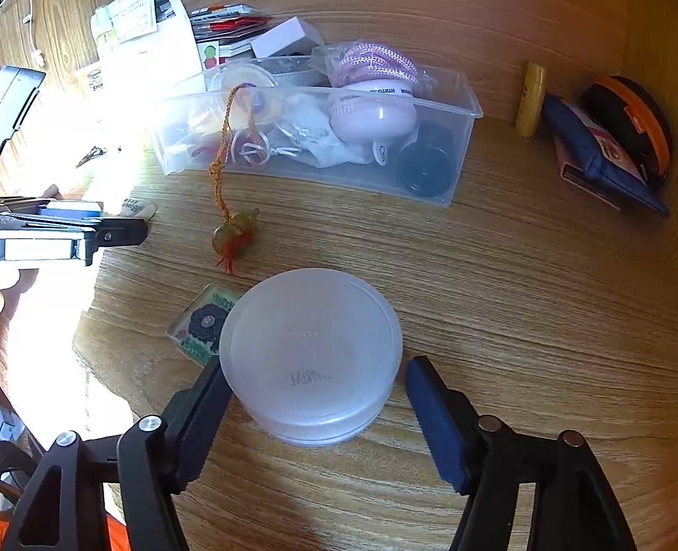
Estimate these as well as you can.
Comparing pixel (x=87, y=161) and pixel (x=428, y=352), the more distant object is pixel (x=87, y=161).
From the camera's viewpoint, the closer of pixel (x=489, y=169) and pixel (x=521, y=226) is pixel (x=521, y=226).
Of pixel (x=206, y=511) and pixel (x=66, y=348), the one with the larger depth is pixel (x=66, y=348).
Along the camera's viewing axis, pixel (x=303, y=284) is 0.116 meters out.
